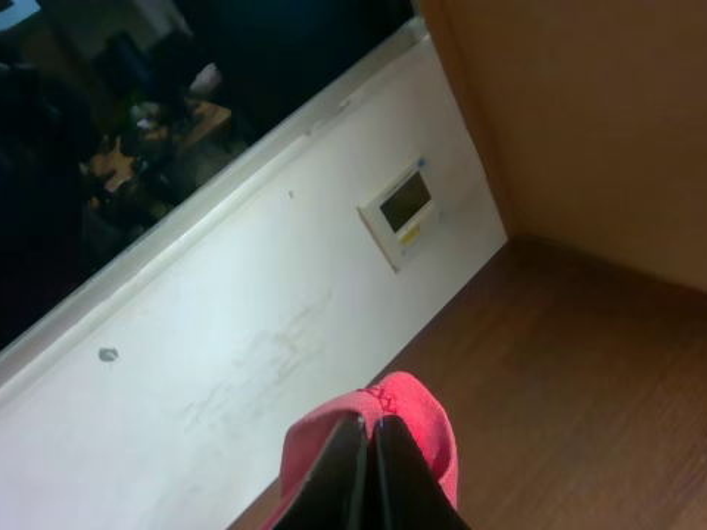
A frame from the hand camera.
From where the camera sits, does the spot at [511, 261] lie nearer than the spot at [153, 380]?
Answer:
No
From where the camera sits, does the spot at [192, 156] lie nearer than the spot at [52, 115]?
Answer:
No
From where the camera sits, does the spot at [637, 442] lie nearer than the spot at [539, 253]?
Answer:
Yes
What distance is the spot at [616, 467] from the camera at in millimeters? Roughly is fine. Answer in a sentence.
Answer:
The camera is 515 millimetres from the spot at [616, 467].
